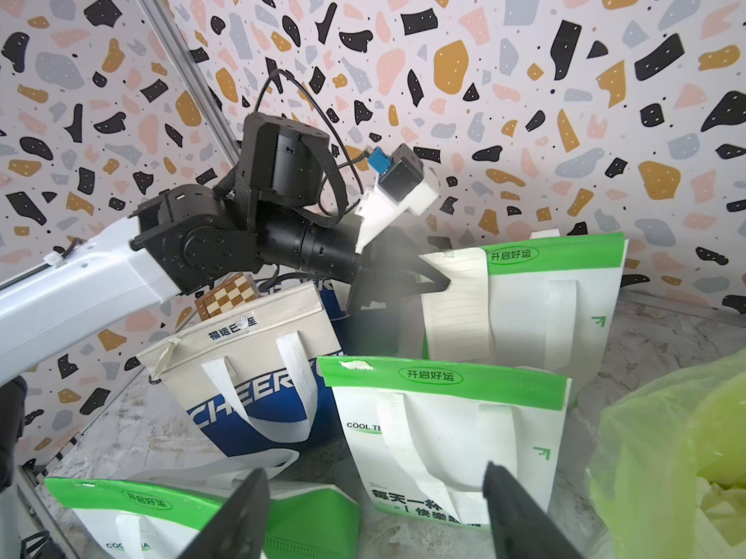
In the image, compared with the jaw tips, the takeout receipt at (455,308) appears higher.
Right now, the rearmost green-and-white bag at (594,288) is 34.4 centimeters from the gripper tips.
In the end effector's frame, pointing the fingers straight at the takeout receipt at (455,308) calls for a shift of 8.4 centimeters right and 9.4 centimeters down.
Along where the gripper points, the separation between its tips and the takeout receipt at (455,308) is 27.0 centimeters.
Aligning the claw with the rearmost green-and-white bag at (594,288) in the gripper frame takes 22.3 centimeters right and 6.3 centimeters down.
